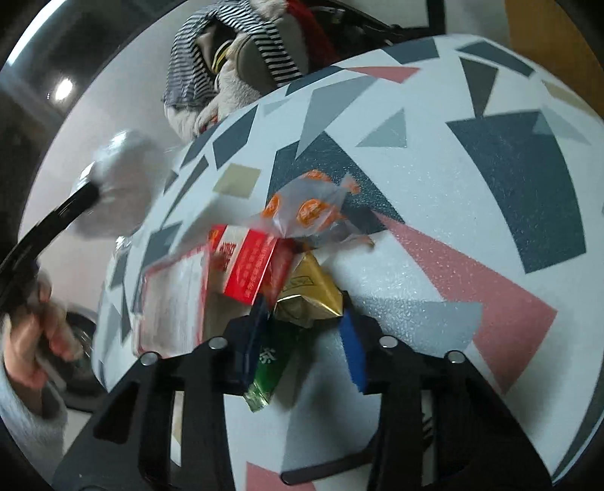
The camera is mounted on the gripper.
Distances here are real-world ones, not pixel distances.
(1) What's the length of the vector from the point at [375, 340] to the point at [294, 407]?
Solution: Approximately 0.083 m.
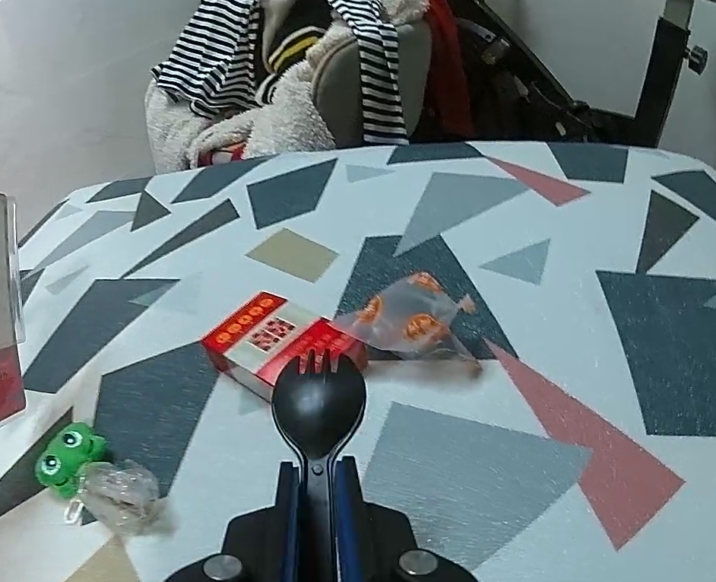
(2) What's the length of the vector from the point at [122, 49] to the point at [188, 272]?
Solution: Approximately 0.925 m.
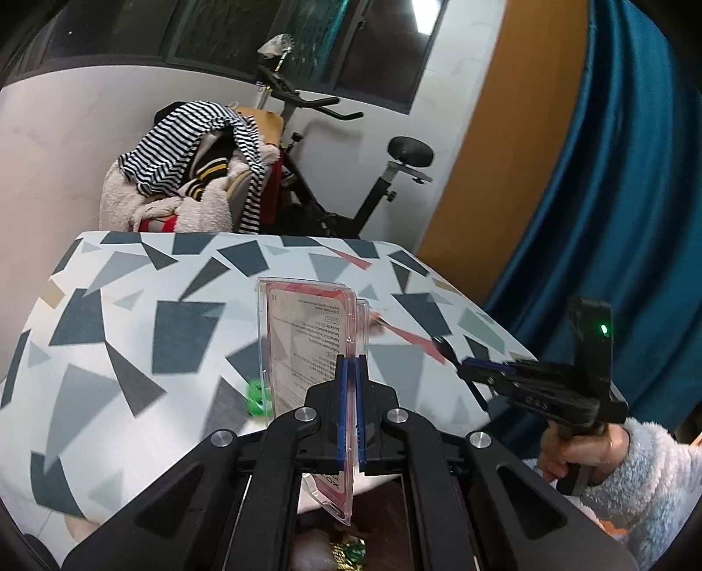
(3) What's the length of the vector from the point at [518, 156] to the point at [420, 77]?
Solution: Approximately 0.847 m.
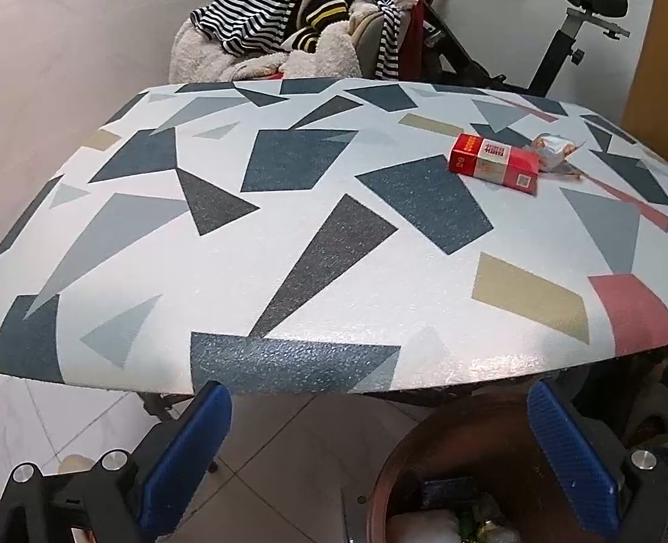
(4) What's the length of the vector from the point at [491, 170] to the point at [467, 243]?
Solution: Approximately 0.112 m.
